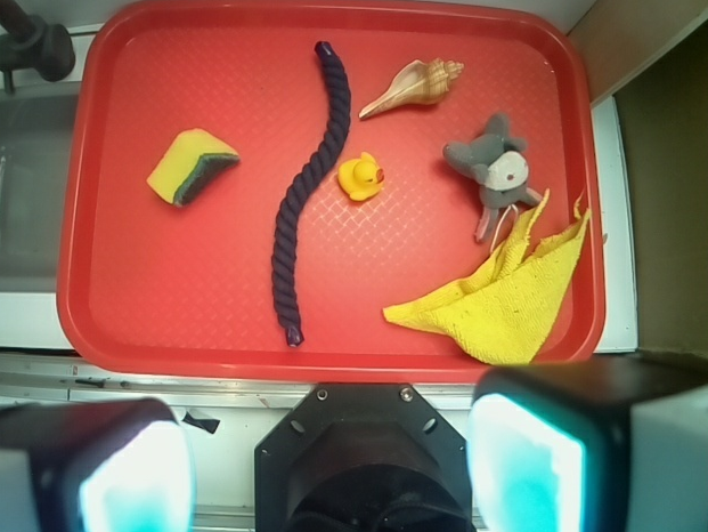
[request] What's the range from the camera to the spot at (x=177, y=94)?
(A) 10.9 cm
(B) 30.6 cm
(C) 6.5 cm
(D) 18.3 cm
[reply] B
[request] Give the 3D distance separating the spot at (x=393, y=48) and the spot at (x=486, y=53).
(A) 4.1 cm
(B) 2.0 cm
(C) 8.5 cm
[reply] C
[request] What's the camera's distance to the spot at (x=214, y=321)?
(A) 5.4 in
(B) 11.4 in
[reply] B
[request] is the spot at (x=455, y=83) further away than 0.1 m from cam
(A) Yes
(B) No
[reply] A
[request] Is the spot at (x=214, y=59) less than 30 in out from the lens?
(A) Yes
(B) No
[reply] A
